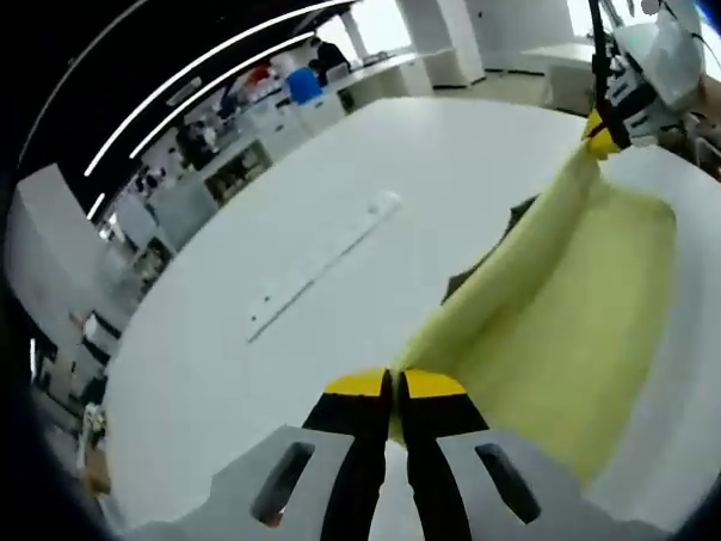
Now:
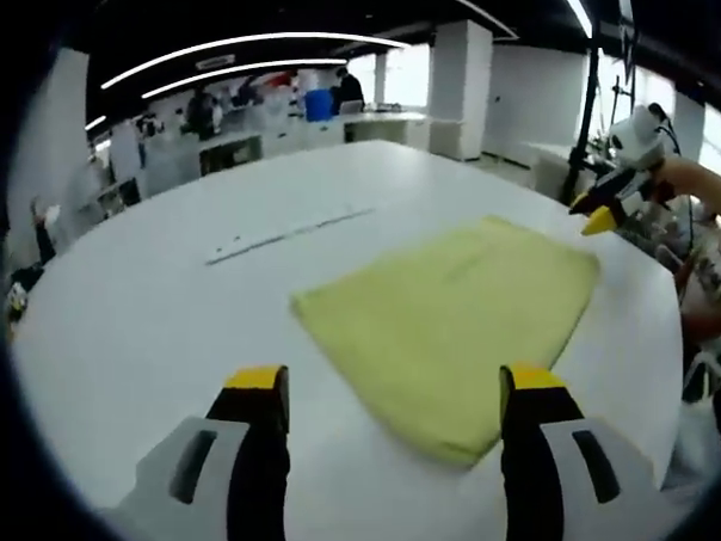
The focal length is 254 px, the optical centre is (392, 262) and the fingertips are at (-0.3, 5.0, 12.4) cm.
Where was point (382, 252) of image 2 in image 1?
[430, 272]
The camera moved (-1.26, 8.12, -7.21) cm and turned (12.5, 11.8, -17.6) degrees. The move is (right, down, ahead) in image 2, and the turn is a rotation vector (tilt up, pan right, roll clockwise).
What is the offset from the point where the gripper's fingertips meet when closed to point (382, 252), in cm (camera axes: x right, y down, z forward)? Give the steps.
In image 1: (430, 272)
Lens distortion: small
Corrected for the turn = (430, 272) rotated by (-12.5, -11.8, 17.6) degrees = (365, 331)
Disparity in y = 331 - 252 = 79 px
Pixels from centre = 331 - 262 = 69 px
Depth = (focal length * move down - pixels from centre * move ahead) / disparity = (254 * 8.12 - 69 * (-7.21)) / 79 = (2062.48 - (-497.49)) / 79 = 2559.97 / 79 = 32.4 cm
Right of the camera = (x - centre x) * depth / focal length = (382 - 392) * 32.4 / 254 = -1.3 cm
Down from the camera = (y - centre y) * depth / focal length = (252 - 262) * 32.4 / 254 = -1.3 cm
From the fingertips = (right, down, depth) - fingertips = (-1.3, -1.3, 32.4) - (-0.3, 5.0, 12.4) = (-1.0, -6.3, 20.0) cm
Between the fingers? no
